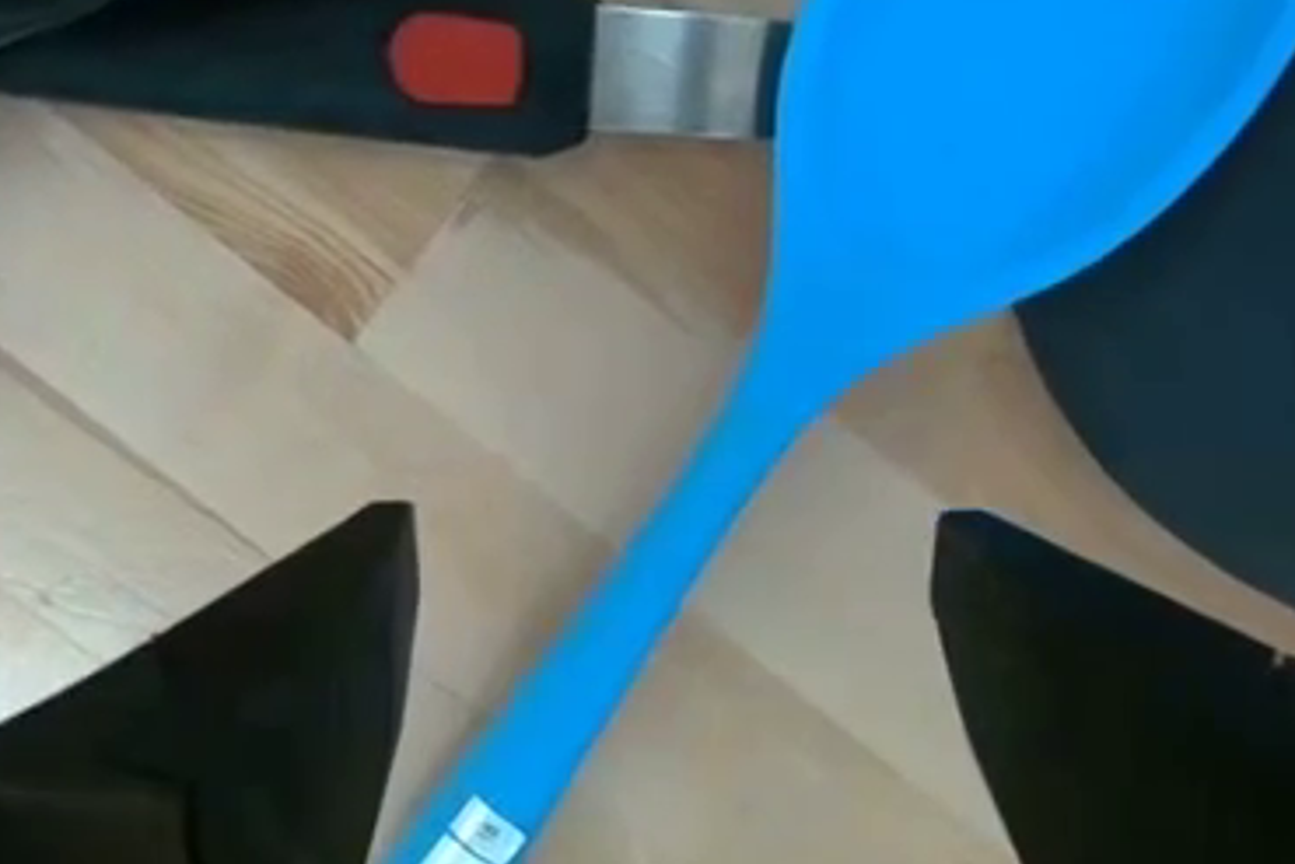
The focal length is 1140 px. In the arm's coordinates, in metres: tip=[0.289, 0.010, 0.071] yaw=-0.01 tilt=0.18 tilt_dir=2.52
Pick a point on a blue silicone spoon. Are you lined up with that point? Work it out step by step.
Blue silicone spoon: at (1062, 40)
Where the gripper would land: (712, 342)
Offset right in the image: about 0.044 m
Offset up in the image: about 0.047 m
Image right, in the arm's axes = (cos(yaw), sin(yaw)) = (cos(-0.01), sin(-0.01)) = (1.000, -0.010)
Image up, in the arm's axes = (-sin(yaw), cos(yaw)) = (0.010, 1.000)
Move = offset right * image right + offset up * image up = 0.044 * (1.000, -0.010) + 0.047 * (0.010, 1.000) = (0.044, 0.047) m
New position = tip + move = (0.289, 0.010) + (0.044, 0.047) = (0.333, 0.057) m
Length of the move = sqrt(0.044^2 + 0.047^2) = 0.064 m
Lined up (within 0.02 m)? 0.064 >= 0.02, so no
